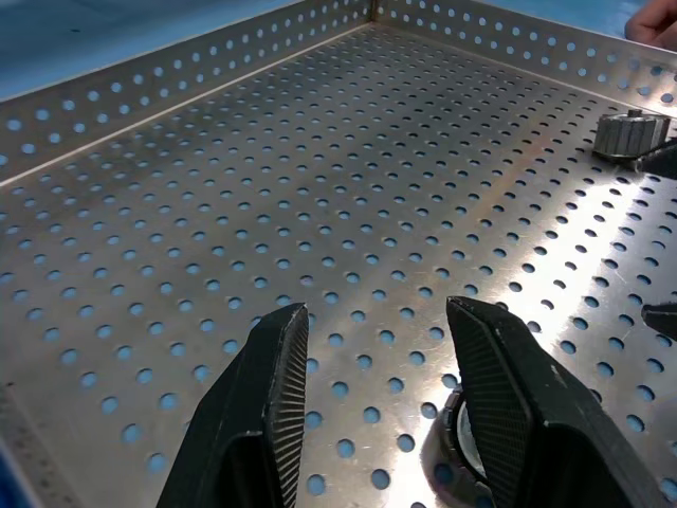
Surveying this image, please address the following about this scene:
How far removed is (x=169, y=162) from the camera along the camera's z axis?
258 mm

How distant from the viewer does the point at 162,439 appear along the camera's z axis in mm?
150

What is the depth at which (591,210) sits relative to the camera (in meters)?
0.24

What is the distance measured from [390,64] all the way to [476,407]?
1.107 feet

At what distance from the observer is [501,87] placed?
337 mm

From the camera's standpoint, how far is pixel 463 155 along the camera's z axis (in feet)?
0.90

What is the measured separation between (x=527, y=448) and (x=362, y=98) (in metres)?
0.30

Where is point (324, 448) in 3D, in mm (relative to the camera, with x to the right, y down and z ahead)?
(-5, 69, 149)

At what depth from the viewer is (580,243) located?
222 mm

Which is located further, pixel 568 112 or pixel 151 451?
pixel 568 112

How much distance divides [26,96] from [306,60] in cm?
21.1

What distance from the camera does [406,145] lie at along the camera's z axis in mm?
280

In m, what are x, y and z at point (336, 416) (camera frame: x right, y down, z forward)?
(0.000, 0.060, 0.156)

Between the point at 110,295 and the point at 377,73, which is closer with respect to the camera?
the point at 110,295

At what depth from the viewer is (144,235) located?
0.22 m

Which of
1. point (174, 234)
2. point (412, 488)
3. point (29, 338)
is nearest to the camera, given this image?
point (412, 488)

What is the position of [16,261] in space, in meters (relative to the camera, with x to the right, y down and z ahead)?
(-0.158, 0.003, 0.202)

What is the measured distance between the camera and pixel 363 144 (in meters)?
0.28

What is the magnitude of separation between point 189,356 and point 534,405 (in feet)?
0.47

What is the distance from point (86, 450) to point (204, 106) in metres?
0.24

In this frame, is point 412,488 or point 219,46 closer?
point 412,488

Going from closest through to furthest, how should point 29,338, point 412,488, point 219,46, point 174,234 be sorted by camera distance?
point 412,488, point 29,338, point 174,234, point 219,46

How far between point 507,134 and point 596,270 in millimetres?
129
